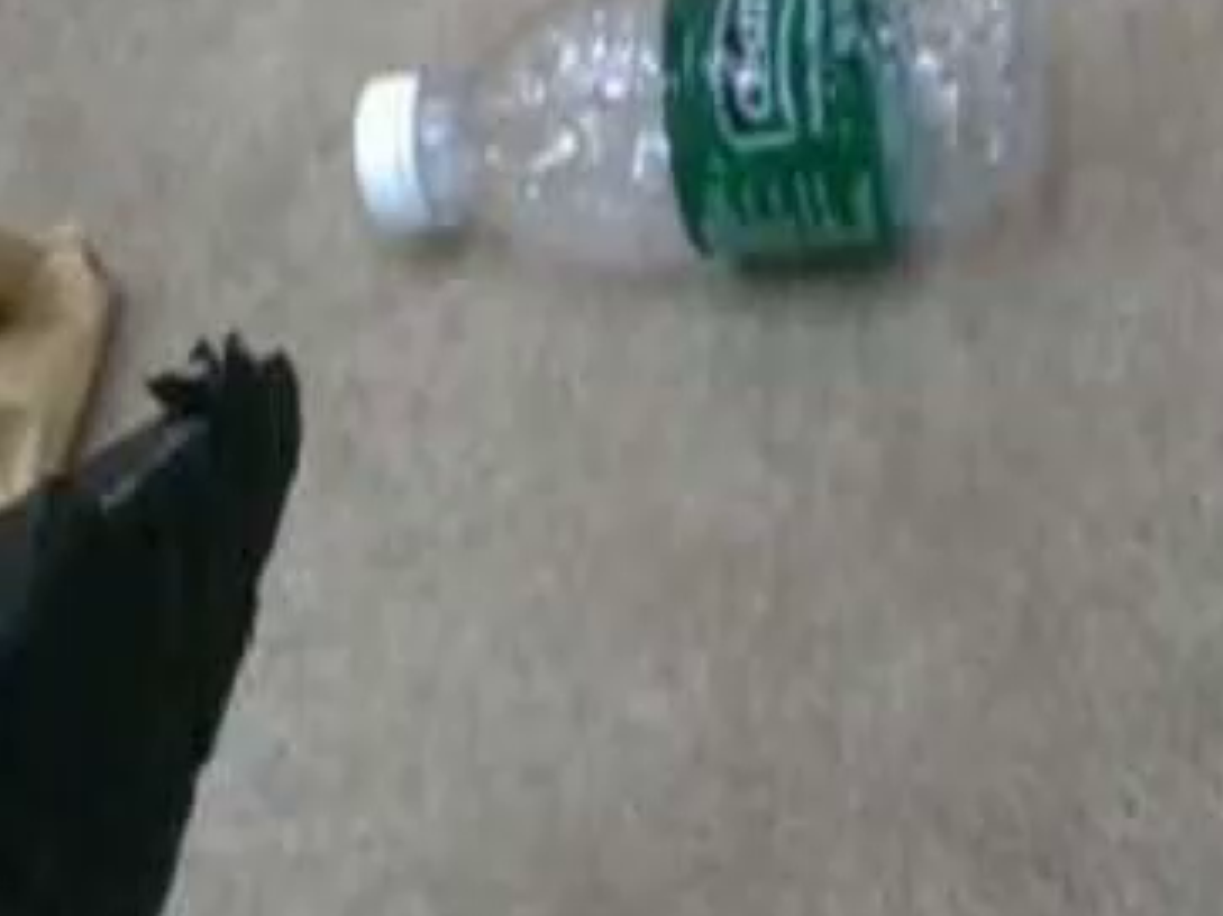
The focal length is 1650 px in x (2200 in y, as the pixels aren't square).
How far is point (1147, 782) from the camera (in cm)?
35.2
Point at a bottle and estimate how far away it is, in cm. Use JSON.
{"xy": [820, 99], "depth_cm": 39.8}
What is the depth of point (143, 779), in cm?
9.9
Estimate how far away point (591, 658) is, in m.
0.388
